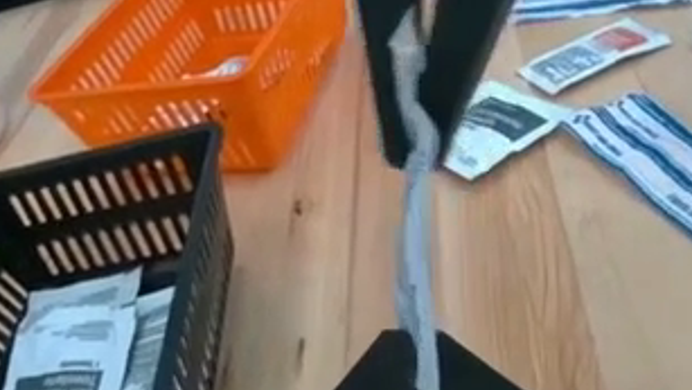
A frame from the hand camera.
Input: Of point (287, 370) and point (465, 163), which lies nearer to the camera?
Output: point (287, 370)
Input: Camera-to-point (639, 233) range?
Output: 9.7 in
Input: How far from the camera would you say point (530, 71) is?
Output: 13.2 in
Input: Point (639, 233) from point (530, 71), distance?
Output: 4.5 in
